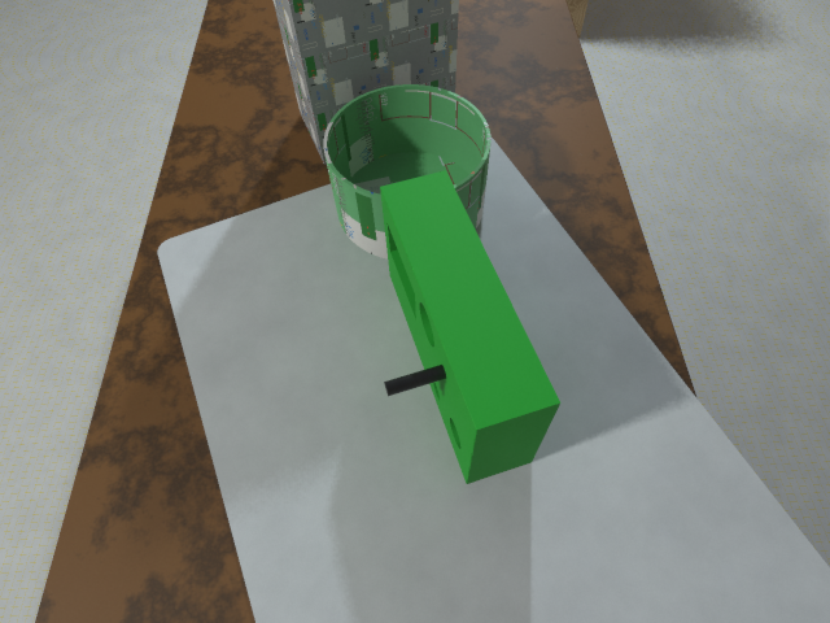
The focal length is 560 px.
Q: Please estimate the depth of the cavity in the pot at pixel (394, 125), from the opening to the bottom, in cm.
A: 8.2
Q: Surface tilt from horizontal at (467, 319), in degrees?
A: 0
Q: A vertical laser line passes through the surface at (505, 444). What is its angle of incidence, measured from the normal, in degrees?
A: 90
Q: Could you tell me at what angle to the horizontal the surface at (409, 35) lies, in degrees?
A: 90
